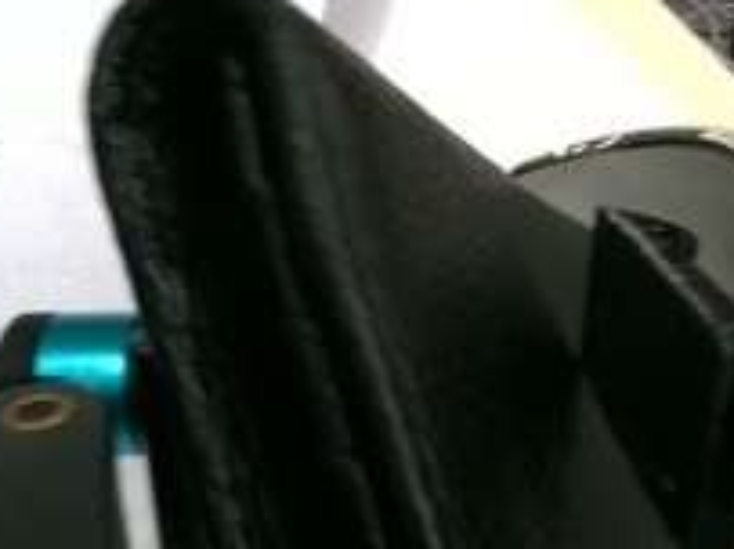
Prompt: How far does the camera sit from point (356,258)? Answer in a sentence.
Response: Point (356,258) sits 2.7 inches from the camera.

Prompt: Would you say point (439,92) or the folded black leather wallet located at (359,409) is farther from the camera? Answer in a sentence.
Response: From the camera's viewpoint, the farther of point (439,92) and the folded black leather wallet located at (359,409) is point (439,92).

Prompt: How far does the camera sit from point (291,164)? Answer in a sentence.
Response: Point (291,164) is at a depth of 2.7 inches.

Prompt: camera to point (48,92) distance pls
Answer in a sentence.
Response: In camera coordinates, point (48,92) has a depth of 10.6 inches.

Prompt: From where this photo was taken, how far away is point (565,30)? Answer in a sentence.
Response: Relative to the camera, point (565,30) sits at a depth of 13.6 inches.

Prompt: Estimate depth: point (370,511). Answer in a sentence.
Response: The camera sees point (370,511) at a depth of 2.6 inches.

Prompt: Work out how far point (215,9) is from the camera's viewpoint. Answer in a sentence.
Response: Judging by eye, point (215,9) is 2.7 inches from the camera.

